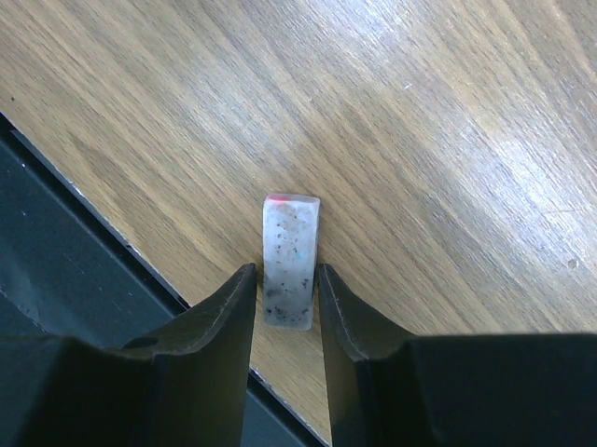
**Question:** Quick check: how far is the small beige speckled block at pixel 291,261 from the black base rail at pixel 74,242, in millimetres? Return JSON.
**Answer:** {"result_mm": 105}

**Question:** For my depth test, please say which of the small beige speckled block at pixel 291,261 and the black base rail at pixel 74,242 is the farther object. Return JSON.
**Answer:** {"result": "black base rail"}

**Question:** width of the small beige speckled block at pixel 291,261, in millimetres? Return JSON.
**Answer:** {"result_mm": 20}

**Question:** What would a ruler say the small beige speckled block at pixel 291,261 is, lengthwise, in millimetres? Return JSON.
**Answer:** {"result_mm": 55}

